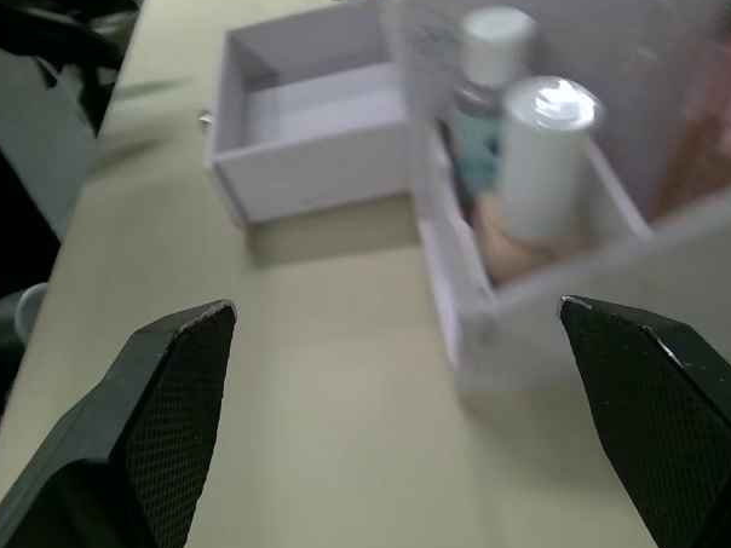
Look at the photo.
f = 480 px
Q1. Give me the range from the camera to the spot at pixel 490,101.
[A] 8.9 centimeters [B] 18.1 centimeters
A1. [B] 18.1 centimeters

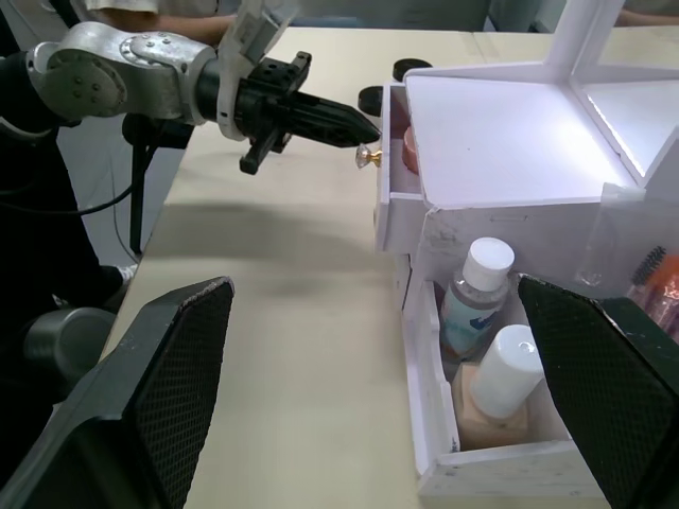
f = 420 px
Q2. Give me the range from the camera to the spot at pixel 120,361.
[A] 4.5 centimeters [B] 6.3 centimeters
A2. [B] 6.3 centimeters

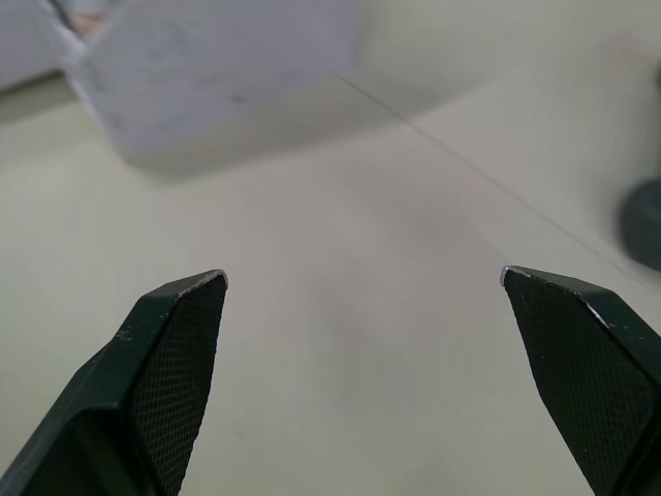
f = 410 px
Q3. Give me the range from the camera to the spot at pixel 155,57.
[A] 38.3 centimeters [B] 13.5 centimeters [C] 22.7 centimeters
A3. [C] 22.7 centimeters

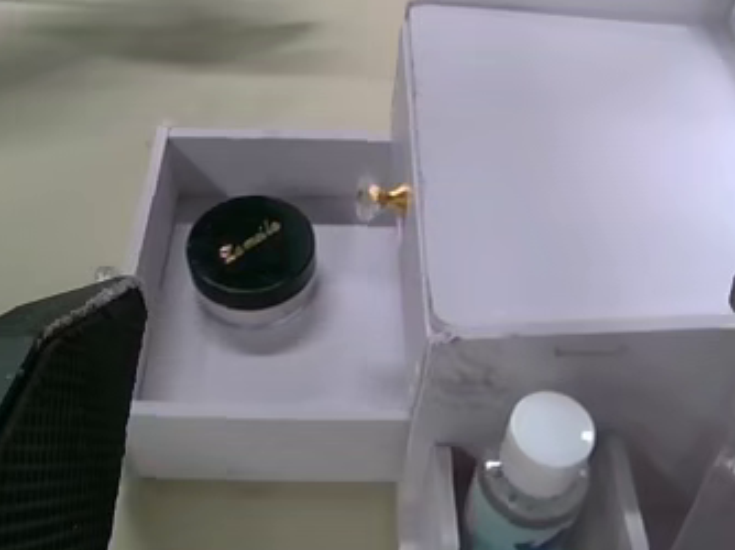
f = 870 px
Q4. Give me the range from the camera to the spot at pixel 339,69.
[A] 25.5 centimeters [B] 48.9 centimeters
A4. [B] 48.9 centimeters

